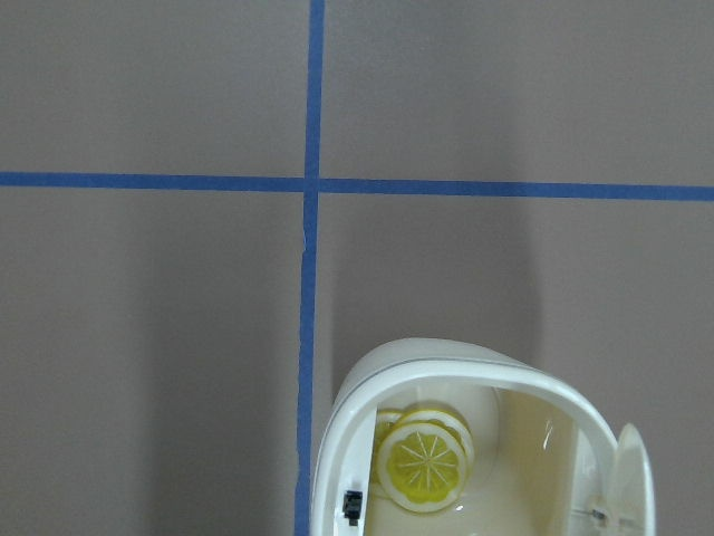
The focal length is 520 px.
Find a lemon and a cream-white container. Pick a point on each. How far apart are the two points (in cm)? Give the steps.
Lemon: at (424, 460), depth ~ 33.4 cm
Cream-white container: at (357, 424), depth ~ 22.1 cm
Offset across the image ~ 7.2 cm
Depth offset = 33.4 - 22.1 = 11.3 cm
Straight-line distance = sqrt(offset across the image**2 + depth offset**2) = sqrt(7.2**2 + 11.3**2) = 13.4 cm
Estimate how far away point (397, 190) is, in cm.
35.7
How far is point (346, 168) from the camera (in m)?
0.358
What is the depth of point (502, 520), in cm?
32.8
